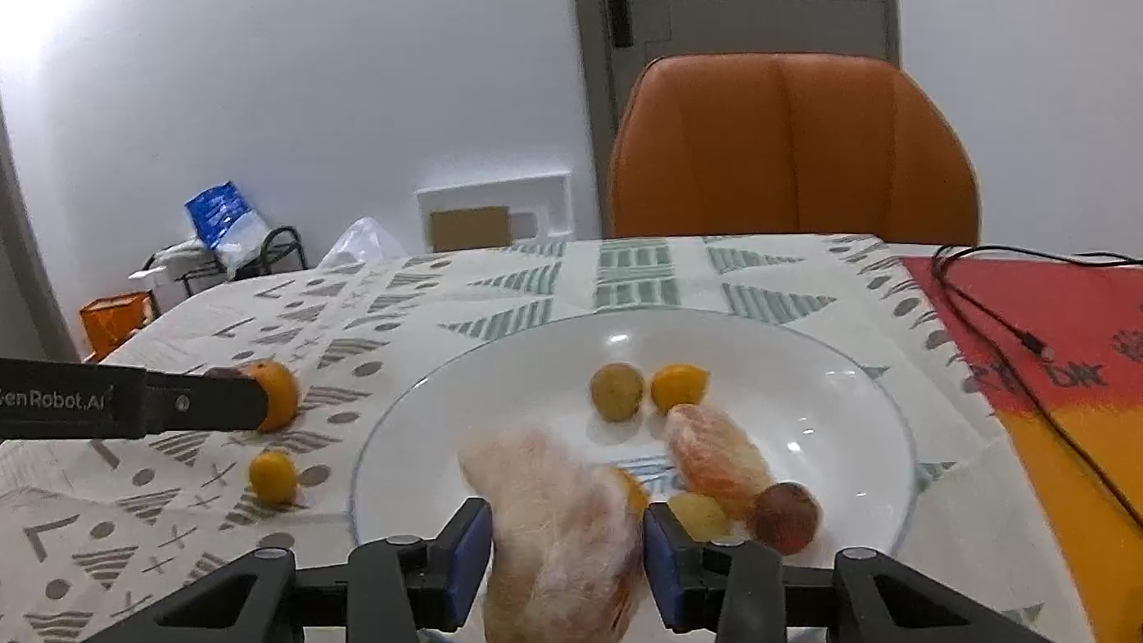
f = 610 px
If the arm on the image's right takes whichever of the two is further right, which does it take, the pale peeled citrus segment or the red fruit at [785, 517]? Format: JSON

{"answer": "the red fruit"}

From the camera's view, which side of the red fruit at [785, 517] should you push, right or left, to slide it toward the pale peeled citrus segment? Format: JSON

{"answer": "right"}

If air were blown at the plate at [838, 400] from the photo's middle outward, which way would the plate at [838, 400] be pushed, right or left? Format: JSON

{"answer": "right"}

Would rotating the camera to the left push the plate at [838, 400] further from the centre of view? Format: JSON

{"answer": "yes"}

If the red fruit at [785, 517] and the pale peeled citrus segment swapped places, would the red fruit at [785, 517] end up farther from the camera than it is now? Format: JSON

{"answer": "no"}

